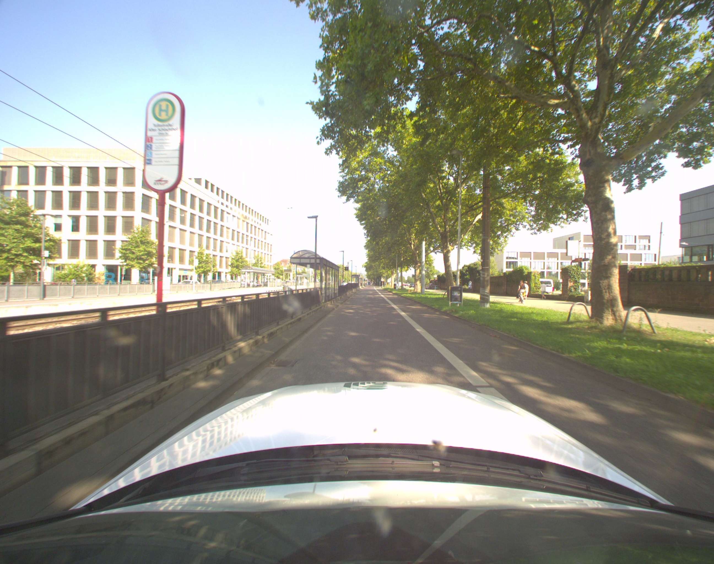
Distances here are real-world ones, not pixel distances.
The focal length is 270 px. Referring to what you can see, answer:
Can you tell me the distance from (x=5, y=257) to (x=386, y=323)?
31821 mm

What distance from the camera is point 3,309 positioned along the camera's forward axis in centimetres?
970

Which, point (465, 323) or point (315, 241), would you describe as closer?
point (465, 323)

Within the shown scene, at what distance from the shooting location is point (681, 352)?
512 centimetres

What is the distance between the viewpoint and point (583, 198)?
8.27 metres

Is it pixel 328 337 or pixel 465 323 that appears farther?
pixel 465 323

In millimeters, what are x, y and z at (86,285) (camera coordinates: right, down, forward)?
(-17177, 310, 16634)

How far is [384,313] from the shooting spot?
13.2m

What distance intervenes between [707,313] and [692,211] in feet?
155

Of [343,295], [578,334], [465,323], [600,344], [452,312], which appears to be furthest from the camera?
[343,295]

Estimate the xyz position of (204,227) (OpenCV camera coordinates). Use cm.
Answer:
(-3396, -1127, 5770)

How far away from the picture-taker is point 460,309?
12.4 m

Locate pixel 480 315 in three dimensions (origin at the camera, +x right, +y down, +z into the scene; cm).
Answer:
(451, 132, 1015)

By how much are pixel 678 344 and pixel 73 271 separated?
51942mm

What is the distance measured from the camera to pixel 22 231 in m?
21.3

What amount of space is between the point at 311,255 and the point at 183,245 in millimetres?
45811

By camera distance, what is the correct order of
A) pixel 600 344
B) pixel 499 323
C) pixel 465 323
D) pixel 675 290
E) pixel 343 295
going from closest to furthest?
pixel 600 344
pixel 499 323
pixel 465 323
pixel 675 290
pixel 343 295

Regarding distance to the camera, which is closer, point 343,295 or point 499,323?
point 499,323

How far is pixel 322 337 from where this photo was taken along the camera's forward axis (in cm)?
745

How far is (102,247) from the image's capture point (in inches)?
1618

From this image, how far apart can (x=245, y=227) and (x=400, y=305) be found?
233 ft

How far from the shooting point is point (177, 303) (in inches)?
689

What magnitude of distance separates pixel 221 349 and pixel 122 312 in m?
12.4
